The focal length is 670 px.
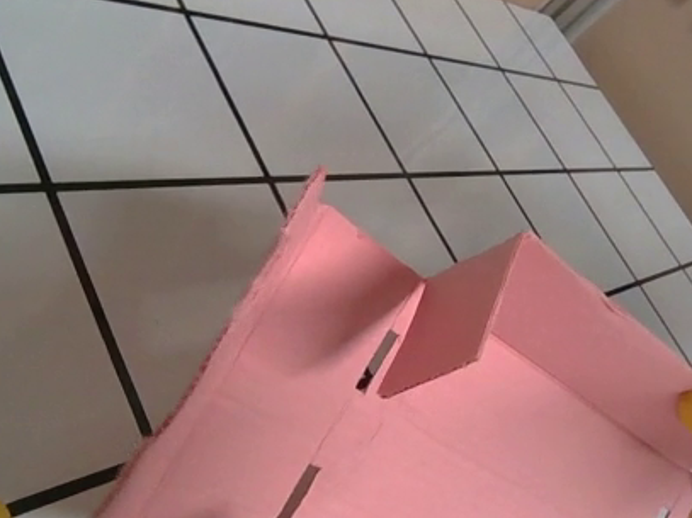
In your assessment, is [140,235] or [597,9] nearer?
[140,235]

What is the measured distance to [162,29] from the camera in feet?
1.029

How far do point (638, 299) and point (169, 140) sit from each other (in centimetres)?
35.2

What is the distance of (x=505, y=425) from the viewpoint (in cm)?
21.5

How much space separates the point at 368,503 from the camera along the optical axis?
0.196 metres

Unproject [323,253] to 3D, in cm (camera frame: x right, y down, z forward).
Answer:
(-0.6, -0.1, 17.7)

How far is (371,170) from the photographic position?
1.167ft

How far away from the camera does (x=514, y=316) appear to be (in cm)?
19.5

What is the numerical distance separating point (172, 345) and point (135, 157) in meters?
0.081

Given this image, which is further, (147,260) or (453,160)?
(453,160)

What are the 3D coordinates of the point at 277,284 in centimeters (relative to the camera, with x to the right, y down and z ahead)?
(-1.7, 0.7, 17.0)

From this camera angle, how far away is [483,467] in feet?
0.698

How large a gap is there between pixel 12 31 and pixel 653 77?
654mm

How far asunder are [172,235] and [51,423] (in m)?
0.087

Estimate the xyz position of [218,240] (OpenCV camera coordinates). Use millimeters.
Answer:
(-50, -7, 264)

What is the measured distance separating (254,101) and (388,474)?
0.652 feet

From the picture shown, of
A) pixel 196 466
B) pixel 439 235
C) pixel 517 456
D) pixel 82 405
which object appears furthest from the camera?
pixel 439 235

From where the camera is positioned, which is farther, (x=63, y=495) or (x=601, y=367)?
(x=601, y=367)

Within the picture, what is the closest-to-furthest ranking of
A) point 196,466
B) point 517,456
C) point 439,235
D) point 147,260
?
1. point 196,466
2. point 517,456
3. point 147,260
4. point 439,235

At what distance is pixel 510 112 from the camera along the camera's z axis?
514mm

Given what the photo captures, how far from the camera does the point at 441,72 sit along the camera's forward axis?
0.477m

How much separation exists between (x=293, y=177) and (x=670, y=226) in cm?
42.6

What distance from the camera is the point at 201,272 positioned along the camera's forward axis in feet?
0.821
